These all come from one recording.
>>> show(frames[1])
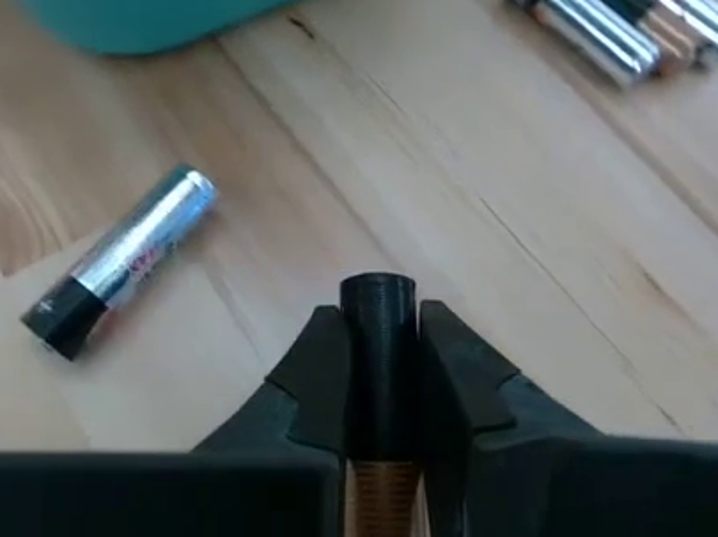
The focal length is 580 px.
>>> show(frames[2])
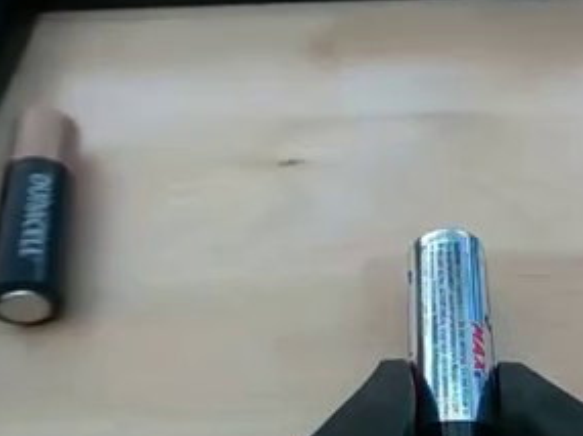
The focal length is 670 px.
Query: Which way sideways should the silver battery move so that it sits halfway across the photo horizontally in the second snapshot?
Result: left
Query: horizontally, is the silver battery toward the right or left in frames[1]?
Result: left
